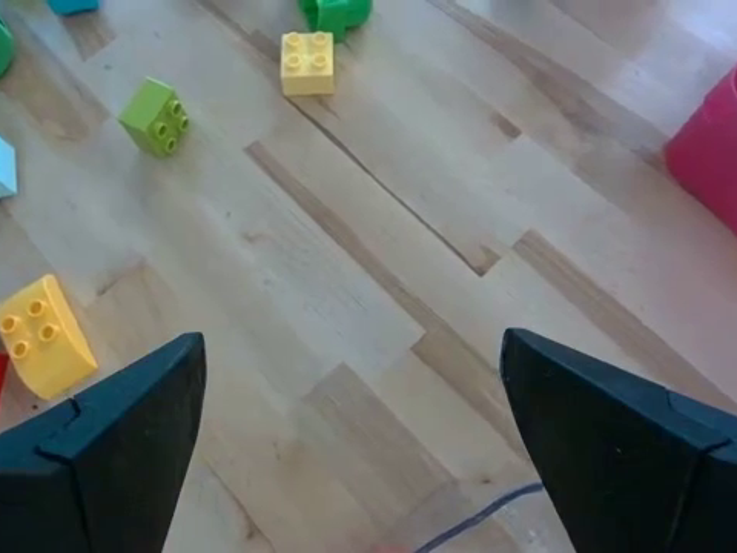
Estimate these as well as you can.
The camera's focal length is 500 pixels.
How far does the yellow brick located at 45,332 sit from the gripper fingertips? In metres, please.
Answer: 0.219 metres
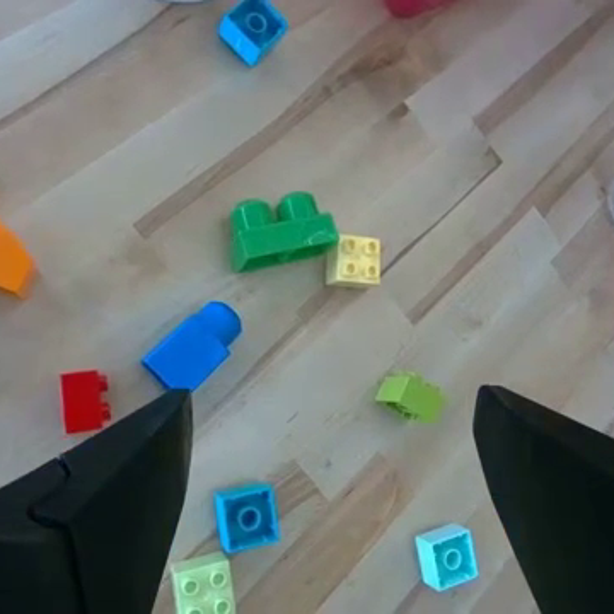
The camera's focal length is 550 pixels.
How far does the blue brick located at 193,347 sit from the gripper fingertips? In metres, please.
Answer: 0.214 metres
